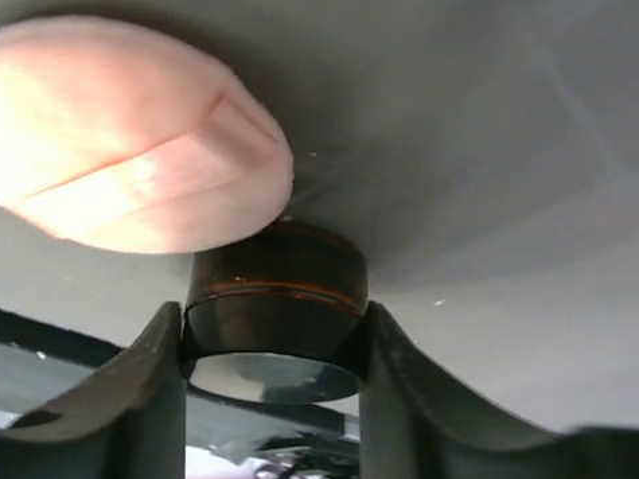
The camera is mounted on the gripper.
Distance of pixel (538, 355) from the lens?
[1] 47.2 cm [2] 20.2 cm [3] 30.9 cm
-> 2
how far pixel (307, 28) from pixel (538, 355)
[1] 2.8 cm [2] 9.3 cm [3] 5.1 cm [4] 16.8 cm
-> 4
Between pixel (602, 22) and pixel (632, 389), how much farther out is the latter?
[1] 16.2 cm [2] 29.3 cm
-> 1
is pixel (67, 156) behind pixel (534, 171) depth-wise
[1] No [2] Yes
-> 1
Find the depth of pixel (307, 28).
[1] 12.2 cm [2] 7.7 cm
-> 2
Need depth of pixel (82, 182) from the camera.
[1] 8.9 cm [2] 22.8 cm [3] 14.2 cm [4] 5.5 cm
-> 1
